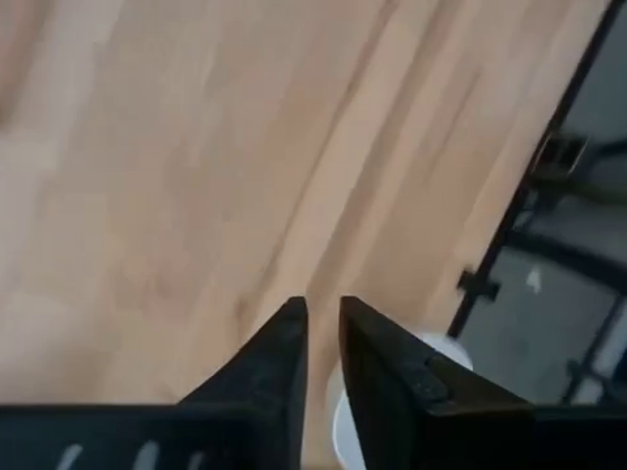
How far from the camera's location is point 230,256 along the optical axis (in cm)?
37.3

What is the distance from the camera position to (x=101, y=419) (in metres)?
0.032

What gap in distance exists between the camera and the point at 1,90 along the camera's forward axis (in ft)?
0.914

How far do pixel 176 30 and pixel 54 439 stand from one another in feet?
1.134

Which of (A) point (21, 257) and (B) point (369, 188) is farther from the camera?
(B) point (369, 188)

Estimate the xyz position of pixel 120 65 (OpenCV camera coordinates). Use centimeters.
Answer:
(-14.5, -12.7, 30.8)

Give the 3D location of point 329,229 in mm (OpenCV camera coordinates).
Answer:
(15, -6, 407)

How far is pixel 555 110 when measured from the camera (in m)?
0.489

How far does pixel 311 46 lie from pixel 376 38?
0.065m

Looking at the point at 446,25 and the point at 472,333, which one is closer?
the point at 446,25

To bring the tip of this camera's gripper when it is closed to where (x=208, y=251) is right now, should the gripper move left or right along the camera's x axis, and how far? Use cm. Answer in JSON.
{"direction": "left", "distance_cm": 9.5}

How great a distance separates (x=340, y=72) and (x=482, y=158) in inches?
7.44

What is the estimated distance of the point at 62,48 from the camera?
290mm

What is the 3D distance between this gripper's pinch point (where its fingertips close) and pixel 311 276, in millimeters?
301

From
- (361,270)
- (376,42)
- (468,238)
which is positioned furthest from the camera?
(468,238)

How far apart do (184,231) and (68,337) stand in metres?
0.128

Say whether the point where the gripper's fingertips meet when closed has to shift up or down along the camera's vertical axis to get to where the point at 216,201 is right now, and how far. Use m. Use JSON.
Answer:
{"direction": "up", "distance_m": 0.049}

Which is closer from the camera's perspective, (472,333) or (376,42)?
(376,42)

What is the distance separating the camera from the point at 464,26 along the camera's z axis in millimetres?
420

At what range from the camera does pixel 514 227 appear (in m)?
0.494

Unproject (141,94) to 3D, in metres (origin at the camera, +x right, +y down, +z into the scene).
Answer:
(-0.133, -0.108, 0.318)

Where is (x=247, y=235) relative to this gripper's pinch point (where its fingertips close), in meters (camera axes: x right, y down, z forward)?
(-0.063, -0.020, 0.266)

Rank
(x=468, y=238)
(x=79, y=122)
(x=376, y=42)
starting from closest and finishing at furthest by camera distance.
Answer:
(x=79, y=122) → (x=376, y=42) → (x=468, y=238)

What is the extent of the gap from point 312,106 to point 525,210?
10.96 inches

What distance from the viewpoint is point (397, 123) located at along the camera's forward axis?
41.2 cm

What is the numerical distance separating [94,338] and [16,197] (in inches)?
5.02

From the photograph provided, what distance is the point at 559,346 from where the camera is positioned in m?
1.717
